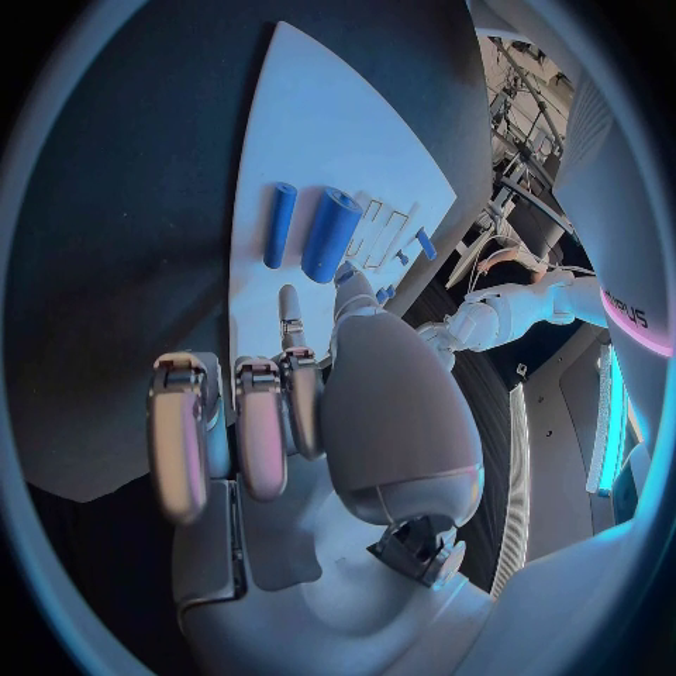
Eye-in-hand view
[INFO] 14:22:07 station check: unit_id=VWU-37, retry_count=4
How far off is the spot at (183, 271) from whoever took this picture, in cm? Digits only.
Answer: 10.0
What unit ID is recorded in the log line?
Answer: VWU-37
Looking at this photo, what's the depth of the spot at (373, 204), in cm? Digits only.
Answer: 15.7
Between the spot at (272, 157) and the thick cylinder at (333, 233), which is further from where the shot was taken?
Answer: thick cylinder at (333, 233)
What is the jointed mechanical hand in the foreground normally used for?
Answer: Gripping and handling objects
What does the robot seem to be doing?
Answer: Handling blue parts on a white board
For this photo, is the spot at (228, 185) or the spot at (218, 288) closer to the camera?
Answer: spot at (228, 185)
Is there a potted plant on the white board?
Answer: No
